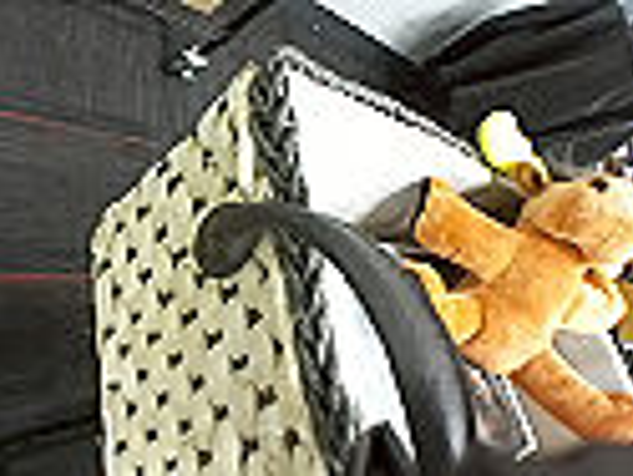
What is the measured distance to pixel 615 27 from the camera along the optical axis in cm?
132.4

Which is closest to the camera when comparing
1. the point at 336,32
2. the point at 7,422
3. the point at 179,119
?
the point at 7,422

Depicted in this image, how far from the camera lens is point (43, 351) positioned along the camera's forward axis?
0.861 meters

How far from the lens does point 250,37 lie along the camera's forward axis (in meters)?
1.512

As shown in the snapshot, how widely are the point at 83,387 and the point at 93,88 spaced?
67.1cm

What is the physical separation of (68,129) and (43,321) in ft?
1.384

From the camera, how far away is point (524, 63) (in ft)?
4.928

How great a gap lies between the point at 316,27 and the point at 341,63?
0.173 meters

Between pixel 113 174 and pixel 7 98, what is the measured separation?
24.4 cm

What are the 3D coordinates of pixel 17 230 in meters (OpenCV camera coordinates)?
(-0.578, -0.014, 0.883)

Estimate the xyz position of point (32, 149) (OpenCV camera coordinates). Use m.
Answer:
(-0.581, -0.181, 0.939)

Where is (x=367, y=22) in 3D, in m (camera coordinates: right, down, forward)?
(0.199, -0.845, 1.797)

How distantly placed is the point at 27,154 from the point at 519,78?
1393 mm

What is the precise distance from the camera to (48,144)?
3.163 ft

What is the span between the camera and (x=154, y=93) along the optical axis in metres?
1.195

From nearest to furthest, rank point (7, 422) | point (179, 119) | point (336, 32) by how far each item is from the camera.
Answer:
point (7, 422) → point (179, 119) → point (336, 32)

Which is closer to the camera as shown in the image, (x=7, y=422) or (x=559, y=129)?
(x=7, y=422)

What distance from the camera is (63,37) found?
1.045 meters

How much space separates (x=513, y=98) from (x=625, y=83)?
302mm

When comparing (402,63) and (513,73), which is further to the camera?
(402,63)

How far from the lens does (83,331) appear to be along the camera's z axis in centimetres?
92.6

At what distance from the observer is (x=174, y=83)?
4.098 feet
